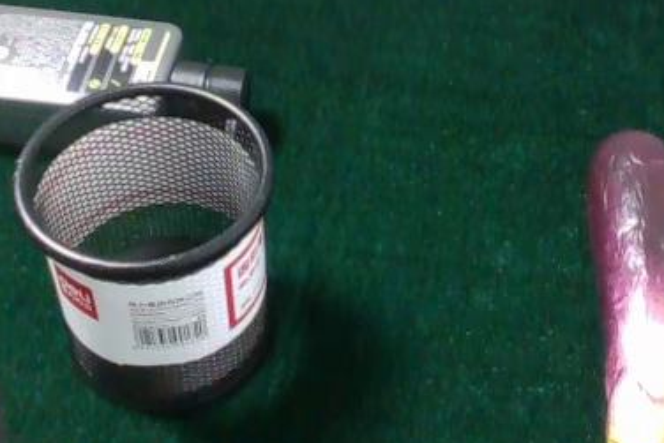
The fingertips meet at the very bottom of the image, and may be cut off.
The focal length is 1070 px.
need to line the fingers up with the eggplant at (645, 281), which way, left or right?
Pretty sure it's right.
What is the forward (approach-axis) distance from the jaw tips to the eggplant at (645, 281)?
27.5 centimetres in the pointing direction.
